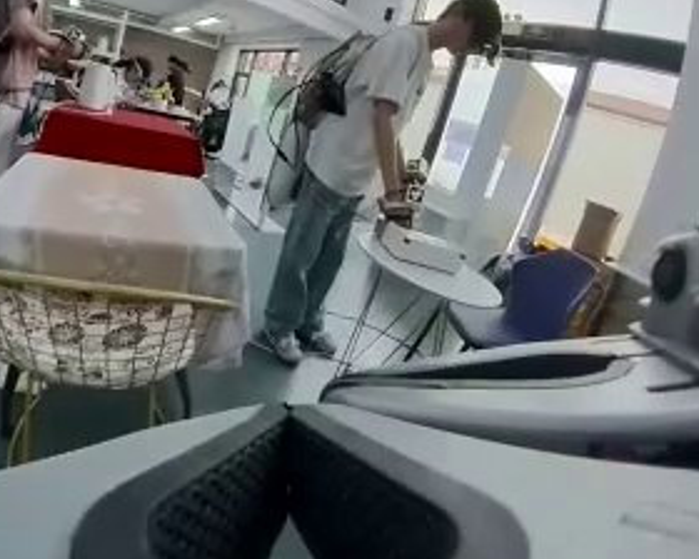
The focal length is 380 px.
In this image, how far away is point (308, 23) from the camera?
4.325 meters

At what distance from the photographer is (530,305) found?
162.2 centimetres

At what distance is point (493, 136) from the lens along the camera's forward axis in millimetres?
2796

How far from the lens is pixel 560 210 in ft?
11.864

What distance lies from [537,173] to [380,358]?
265.6 cm

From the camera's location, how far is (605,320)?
2.947 meters

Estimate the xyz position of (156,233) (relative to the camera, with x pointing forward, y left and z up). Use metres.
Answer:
(0.759, 0.426, 0.096)

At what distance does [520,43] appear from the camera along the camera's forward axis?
3513 mm

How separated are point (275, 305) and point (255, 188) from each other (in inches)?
74.35

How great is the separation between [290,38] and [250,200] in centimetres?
347.6

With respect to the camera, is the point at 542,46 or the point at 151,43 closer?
the point at 542,46

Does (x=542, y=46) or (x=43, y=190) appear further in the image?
(x=542, y=46)

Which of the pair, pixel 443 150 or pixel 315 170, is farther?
pixel 443 150

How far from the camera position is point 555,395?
0.275 ft

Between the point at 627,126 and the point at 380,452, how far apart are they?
165.11 inches

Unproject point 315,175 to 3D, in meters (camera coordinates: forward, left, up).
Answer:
(1.405, 0.125, 0.398)

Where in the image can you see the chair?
[88,328]

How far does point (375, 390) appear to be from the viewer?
103 mm
